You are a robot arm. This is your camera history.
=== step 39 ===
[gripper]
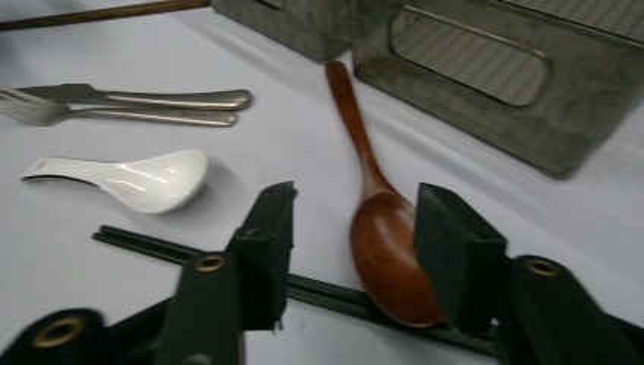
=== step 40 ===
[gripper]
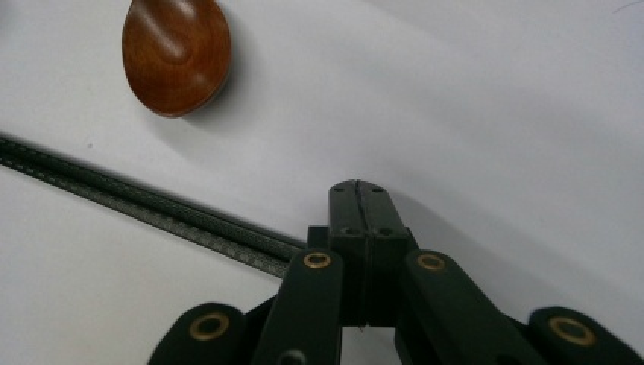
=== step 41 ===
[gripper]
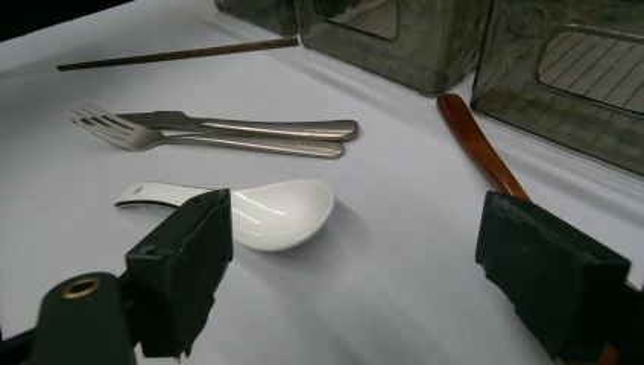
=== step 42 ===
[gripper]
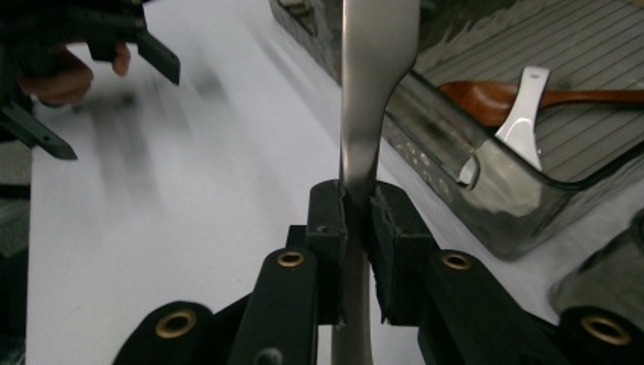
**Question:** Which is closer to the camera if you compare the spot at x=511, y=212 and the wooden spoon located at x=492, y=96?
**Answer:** The spot at x=511, y=212

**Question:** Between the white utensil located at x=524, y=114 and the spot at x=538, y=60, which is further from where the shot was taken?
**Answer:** The spot at x=538, y=60

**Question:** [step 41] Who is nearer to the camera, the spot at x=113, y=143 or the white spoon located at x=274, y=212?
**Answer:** The white spoon located at x=274, y=212

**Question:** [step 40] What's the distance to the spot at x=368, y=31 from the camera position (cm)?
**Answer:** 12.7 cm

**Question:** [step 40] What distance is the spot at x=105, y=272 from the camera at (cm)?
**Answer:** 11.2 cm

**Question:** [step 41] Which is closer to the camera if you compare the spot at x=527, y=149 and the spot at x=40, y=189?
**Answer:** The spot at x=527, y=149

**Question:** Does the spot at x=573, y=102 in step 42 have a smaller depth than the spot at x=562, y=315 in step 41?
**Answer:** Nope

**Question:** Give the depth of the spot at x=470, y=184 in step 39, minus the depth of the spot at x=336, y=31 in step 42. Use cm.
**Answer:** -5.3 cm

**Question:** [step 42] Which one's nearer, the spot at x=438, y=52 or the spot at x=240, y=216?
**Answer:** The spot at x=240, y=216

